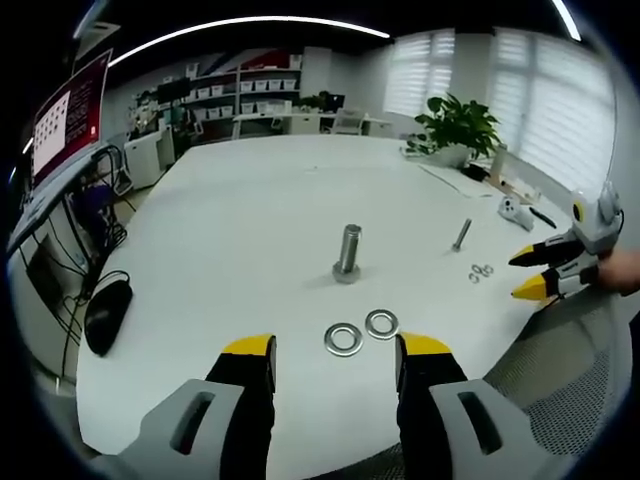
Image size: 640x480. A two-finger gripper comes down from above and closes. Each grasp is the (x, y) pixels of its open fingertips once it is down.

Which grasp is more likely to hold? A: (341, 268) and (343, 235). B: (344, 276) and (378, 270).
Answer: A

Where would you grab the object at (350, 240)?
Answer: [[332, 244], [365, 261]]

